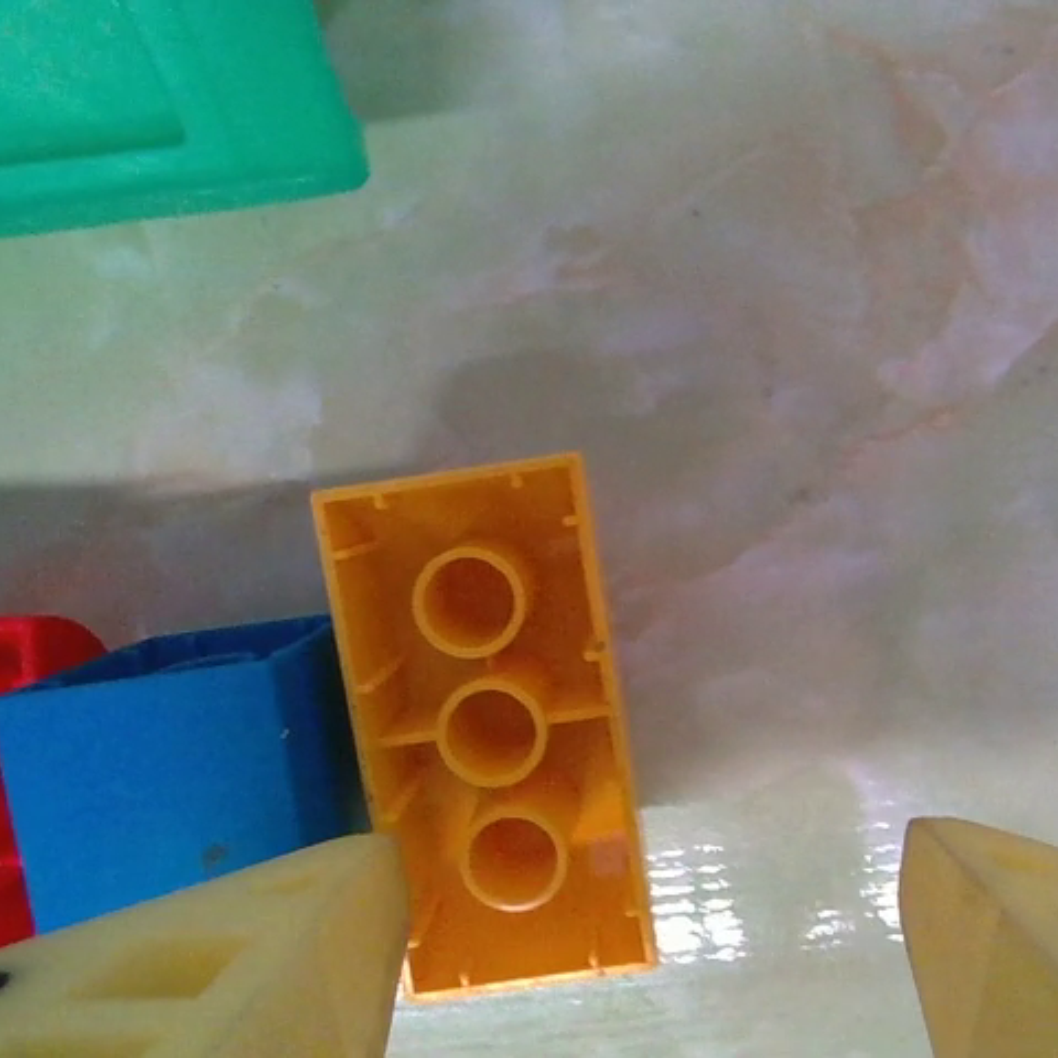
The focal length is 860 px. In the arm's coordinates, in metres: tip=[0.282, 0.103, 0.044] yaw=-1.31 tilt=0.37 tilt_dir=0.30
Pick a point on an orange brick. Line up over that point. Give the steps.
Orange brick: at (490, 715)
Spot straight below the gripper: (653, 802)
Gap right in the picture ~ -0.020 m
Gap up in the picture ~ 0.013 m
Picture right, in the arm's axes = (cos(yaw), sin(yaw)) = (cos(-1.31), sin(-1.31)) = (0.258, -0.966)
Picture up, in the arm's axes = (-sin(yaw), cos(yaw)) = (0.966, 0.258)
Move = gap right * picture right + gap up * picture up = -0.020 * (0.258, -0.966) + 0.013 * (0.966, 0.258) = (0.007, 0.023) m
Target = tip + move = (0.282, 0.103) + (0.007, 0.023) = (0.289, 0.126) m
Length of the move = sqrt(0.007**2 + 0.023**2) = 0.024 m
Lined up already (within 0.02 m)? 0.024 >= 0.02, so no
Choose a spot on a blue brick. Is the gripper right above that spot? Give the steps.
Blue brick: at (168, 783)
Spot straight below the gripper: (653, 802)
Gap right in the picture ~ -0.053 m
Gap up in the picture ~ 0.010 m
Picture right, in the arm's axes = (cos(yaw), sin(yaw)) = (cos(-1.31), sin(-1.31)) = (0.258, -0.966)
Picture up, in the arm's axes = (-sin(yaw), cos(yaw)) = (0.966, 0.258)
Move = gap right * picture right + gap up * picture up = -0.053 * (0.258, -0.966) + 0.010 * (0.966, 0.258) = (-0.004, 0.054) m
Target = tip + move = (0.282, 0.103) + (-0.004, 0.054) = (0.278, 0.157) m
Length of the move = sqrt((-0.004)**2 + 0.054**2) = 0.054 m
Lined up (within 0.02 m)? 0.054 >= 0.02, so no
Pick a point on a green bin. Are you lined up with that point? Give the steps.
Green bin: at (124, 109)
Spot straight below the gripper: (653, 802)
Gap right in the picture ~ -0.049 m
Gap up in the picture ~ 0.079 m
Picture right, in the arm's axes = (cos(yaw), sin(yaw)) = (cos(-1.31), sin(-1.31)) = (0.258, -0.966)
Picture up, in the arm's axes = (-sin(yaw), cos(yaw)) = (0.966, 0.258)
Move = gap right * picture right + gap up * picture up = -0.049 * (0.258, -0.966) + 0.079 * (0.966, 0.258) = (0.064, 0.068) m
Target = tip + move = (0.282, 0.103) + (0.064, 0.068) = (0.346, 0.171) m
Length of the move = sqrt(0.064**2 + 0.068**2) = 0.093 m
Lined up (within 0.02 m)? 0.093 >= 0.02, so no
